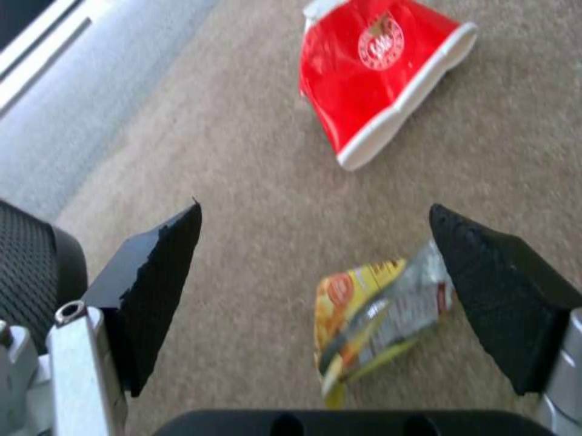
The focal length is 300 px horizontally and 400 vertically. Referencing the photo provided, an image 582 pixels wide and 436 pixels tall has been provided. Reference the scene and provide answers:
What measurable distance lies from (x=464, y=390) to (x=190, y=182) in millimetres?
330

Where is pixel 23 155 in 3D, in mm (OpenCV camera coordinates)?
(-904, -160, 989)

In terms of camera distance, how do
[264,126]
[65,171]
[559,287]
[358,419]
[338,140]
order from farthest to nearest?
[65,171]
[264,126]
[338,140]
[559,287]
[358,419]

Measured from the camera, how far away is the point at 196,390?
0.737 feet

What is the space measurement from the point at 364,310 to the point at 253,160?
0.220 meters

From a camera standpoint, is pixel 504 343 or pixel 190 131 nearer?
pixel 504 343

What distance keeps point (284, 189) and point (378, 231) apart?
0.338 feet

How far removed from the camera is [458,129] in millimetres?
222

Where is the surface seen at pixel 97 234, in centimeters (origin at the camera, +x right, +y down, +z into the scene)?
(-28.7, 1.7, 43.5)

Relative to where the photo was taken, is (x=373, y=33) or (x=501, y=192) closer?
(x=501, y=192)

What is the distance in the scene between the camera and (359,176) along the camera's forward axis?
247 millimetres

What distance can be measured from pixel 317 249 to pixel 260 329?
0.063 metres

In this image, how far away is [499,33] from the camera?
0.814 feet

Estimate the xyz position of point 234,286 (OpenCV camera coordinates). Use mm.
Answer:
(-49, 44, 256)

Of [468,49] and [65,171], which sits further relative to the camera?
[65,171]

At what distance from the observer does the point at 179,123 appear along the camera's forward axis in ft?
1.582

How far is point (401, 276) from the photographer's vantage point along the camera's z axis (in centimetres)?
14.6

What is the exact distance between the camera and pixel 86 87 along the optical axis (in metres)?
1.070

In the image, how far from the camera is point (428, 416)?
4.9cm

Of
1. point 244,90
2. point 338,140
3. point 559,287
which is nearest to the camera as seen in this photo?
point 559,287

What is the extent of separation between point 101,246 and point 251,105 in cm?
25.8

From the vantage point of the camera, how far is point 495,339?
8.9 cm

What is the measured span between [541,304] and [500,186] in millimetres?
139
